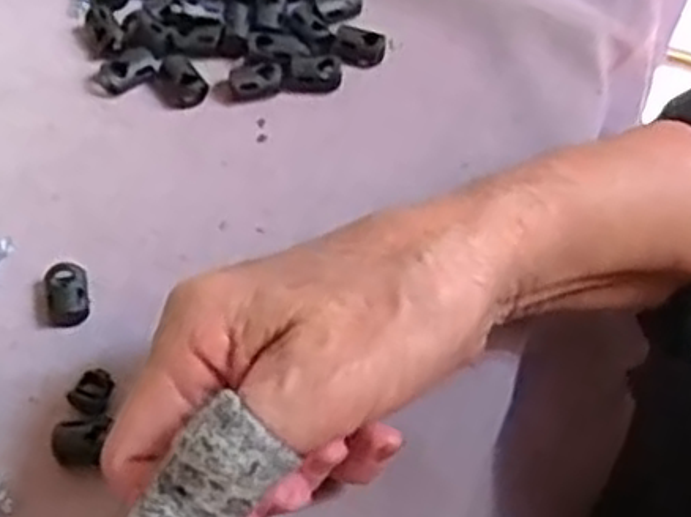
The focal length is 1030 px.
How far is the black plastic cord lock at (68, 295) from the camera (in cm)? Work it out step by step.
Opposite edges: (65, 261), (65, 329)
True size: about 2.3 cm
Size in the image = 329 - 261 = 68 px
Distance from the camera = focal length * true size / size in the image = 1030 * 2.3 / 68 = 34.8 cm
